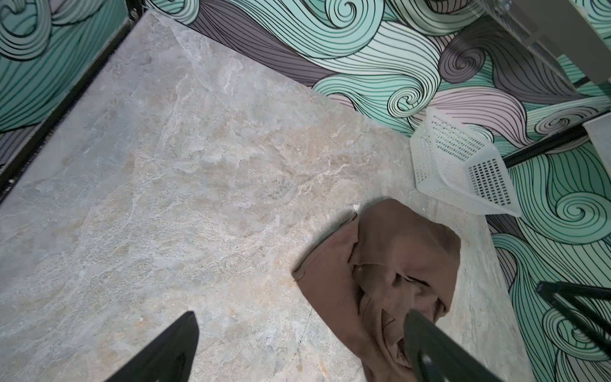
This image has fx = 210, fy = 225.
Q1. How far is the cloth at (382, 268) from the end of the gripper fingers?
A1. About 338 millimeters straight-line.

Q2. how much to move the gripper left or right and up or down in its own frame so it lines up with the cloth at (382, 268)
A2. It's 152 millimeters right and 196 millimeters down in the gripper's frame.

